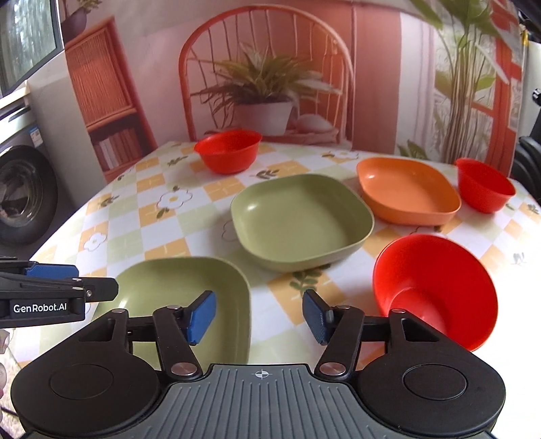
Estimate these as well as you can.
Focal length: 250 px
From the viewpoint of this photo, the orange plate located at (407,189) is 33.6 cm away.
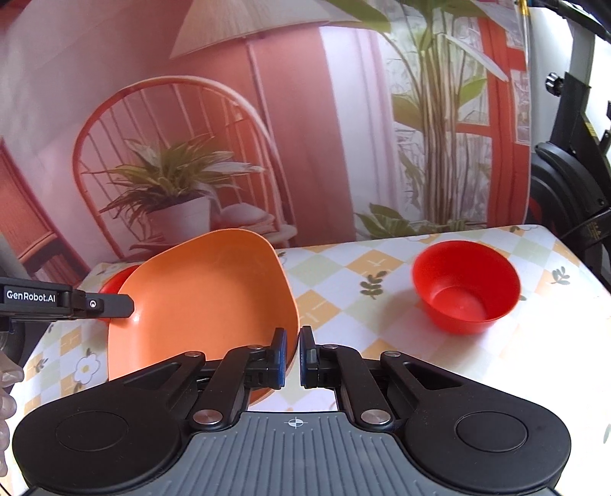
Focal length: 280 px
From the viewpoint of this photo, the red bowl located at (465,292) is 28.8 cm away.
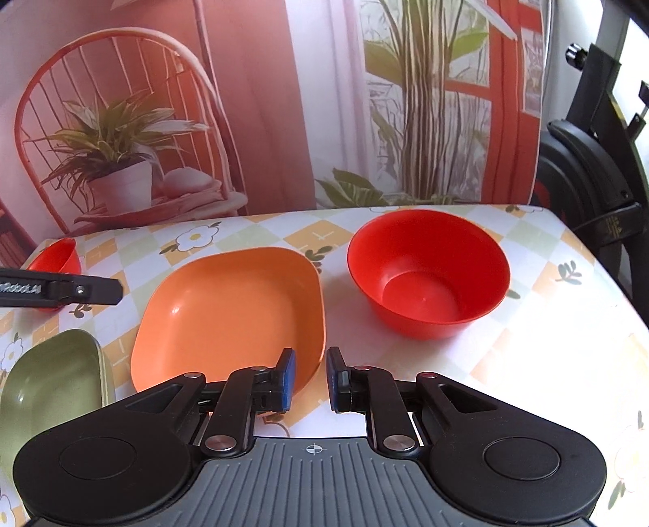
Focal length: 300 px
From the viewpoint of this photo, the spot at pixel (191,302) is 26.1 cm away.
